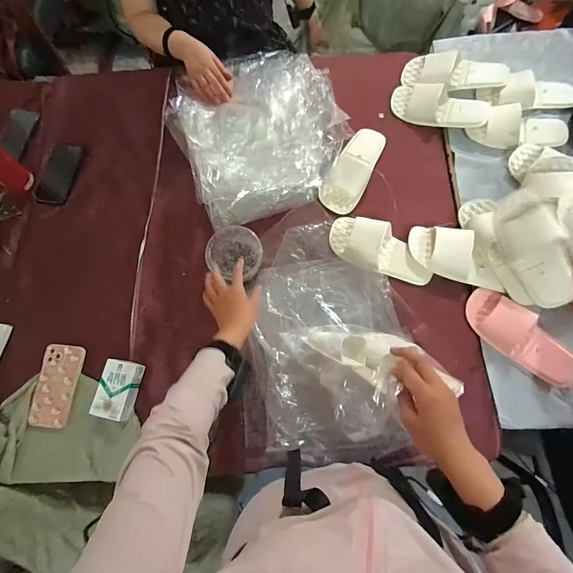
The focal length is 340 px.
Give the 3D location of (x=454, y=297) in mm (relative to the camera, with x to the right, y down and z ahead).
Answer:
(353, 23, 723)

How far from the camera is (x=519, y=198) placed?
0.646 meters

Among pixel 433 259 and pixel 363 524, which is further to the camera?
pixel 433 259

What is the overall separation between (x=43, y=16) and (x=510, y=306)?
1925mm

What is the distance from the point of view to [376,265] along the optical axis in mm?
715

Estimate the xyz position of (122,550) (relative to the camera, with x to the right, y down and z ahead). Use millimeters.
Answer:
(-125, 201, 262)

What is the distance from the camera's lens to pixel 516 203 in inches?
25.42

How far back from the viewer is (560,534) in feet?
2.374

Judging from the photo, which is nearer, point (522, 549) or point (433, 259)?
point (522, 549)

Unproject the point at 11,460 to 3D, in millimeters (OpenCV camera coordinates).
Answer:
(-528, 334, 658)

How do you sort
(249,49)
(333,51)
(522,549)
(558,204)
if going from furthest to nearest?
(333,51) > (249,49) > (558,204) > (522,549)

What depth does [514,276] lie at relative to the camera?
2.224 ft

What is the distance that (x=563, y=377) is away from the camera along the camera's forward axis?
65.0 centimetres

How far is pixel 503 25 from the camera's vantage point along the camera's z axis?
46.16 inches

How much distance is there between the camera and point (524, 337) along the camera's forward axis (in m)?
0.669

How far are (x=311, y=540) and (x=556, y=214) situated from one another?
2.260 ft

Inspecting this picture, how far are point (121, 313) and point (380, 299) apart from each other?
22.42 inches

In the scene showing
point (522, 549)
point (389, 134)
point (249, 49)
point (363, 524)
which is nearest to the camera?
point (363, 524)

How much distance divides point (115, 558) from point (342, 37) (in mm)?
1559

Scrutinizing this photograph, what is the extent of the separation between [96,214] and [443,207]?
0.805 meters

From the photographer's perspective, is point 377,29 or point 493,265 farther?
point 377,29

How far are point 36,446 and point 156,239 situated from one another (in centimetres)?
47.2

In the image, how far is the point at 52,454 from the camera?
0.670m
